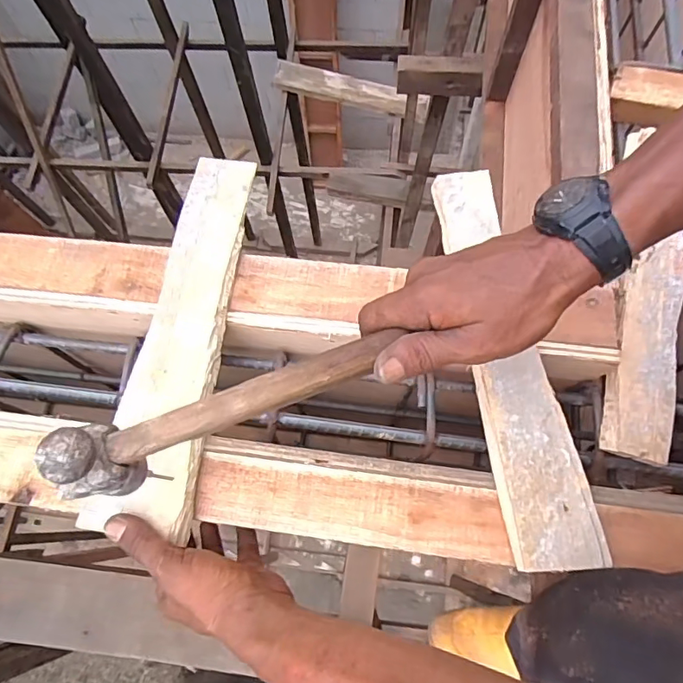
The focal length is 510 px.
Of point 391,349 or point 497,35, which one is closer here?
point 391,349

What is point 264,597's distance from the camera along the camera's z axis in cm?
33.3

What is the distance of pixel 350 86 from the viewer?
7.851ft

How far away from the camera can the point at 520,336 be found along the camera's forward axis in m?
0.29

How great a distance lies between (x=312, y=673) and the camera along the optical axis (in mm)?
269

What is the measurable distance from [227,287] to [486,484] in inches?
10.88

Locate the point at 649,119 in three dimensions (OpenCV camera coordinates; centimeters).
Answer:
(33.9, -24.4, 55.6)

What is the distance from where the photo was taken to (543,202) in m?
0.30

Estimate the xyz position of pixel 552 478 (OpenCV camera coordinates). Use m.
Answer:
(0.159, 0.104, 0.382)

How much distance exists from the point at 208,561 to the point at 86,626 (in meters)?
0.46

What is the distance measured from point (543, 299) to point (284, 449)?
0.774ft

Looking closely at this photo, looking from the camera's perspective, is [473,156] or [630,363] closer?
[630,363]

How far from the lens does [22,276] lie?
47.7 centimetres

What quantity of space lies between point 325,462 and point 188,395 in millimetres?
125

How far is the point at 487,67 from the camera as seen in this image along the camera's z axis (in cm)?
105.4

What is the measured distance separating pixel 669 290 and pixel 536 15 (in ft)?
1.95

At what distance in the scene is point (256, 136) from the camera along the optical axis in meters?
2.21

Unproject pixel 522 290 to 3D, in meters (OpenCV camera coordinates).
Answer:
(0.102, -0.029, 0.286)

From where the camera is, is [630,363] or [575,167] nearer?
[630,363]

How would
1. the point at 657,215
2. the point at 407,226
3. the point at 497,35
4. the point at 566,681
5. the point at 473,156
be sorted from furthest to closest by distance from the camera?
1. the point at 473,156
2. the point at 407,226
3. the point at 497,35
4. the point at 566,681
5. the point at 657,215

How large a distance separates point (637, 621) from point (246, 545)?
293mm

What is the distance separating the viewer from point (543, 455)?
38.7cm

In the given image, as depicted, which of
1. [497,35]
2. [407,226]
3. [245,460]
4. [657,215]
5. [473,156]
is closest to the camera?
[657,215]
